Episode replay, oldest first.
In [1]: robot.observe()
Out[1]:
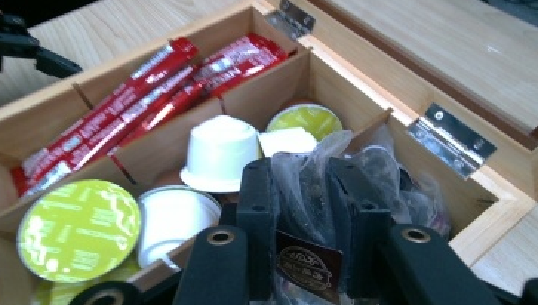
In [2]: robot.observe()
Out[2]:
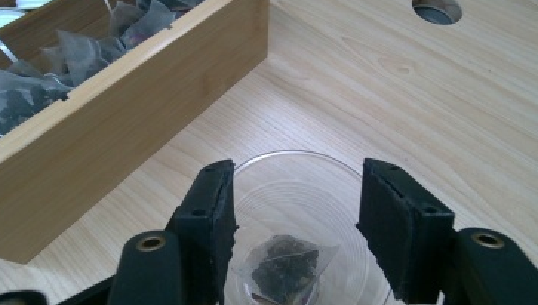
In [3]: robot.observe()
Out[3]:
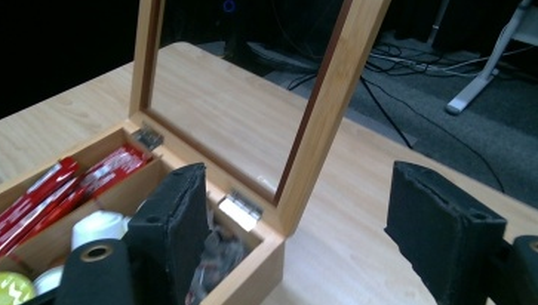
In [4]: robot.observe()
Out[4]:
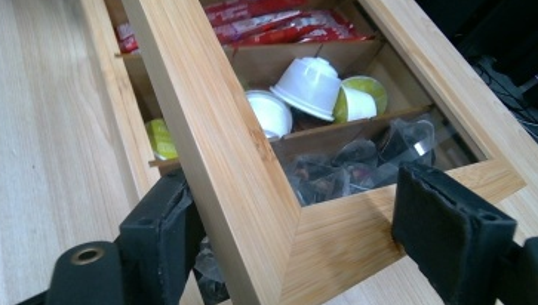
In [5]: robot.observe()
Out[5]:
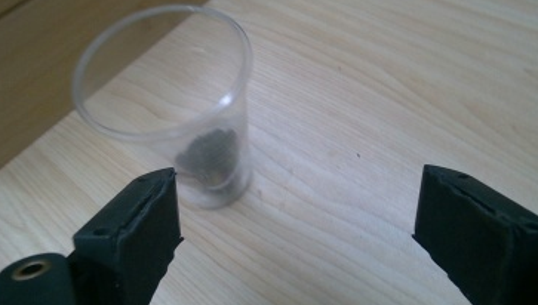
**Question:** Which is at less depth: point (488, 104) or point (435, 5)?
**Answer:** Point (488, 104)

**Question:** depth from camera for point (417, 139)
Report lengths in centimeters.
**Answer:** Around 20.9 cm

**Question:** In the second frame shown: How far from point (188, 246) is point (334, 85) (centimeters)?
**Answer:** Around 22.4 cm

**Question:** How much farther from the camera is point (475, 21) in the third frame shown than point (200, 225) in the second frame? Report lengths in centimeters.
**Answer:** 166.0 cm

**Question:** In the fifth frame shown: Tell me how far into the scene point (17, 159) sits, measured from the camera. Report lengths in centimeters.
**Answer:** Around 22.1 cm

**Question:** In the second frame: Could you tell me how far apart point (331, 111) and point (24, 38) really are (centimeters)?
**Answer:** Around 20.7 cm

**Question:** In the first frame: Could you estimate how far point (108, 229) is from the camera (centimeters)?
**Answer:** Around 15.8 cm

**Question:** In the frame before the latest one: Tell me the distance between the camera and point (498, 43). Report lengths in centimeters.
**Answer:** Around 171.9 cm

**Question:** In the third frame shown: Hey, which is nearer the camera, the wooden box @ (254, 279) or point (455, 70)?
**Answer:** The wooden box @ (254, 279)

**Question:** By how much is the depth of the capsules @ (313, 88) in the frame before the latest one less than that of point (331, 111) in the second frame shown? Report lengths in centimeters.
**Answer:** 3.6 cm

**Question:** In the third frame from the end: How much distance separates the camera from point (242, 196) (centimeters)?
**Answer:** Around 27.2 cm

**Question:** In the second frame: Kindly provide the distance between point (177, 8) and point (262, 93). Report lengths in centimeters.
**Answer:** Around 8.7 cm

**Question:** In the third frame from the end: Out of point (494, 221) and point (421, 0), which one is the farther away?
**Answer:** Point (421, 0)

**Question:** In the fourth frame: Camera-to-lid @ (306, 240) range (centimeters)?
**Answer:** Around 8.5 cm

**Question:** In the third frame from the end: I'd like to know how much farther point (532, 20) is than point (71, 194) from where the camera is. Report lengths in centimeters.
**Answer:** Around 114.9 cm

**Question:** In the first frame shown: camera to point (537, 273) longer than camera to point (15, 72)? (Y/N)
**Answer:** N

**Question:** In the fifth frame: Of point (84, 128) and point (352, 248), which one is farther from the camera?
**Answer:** Point (84, 128)

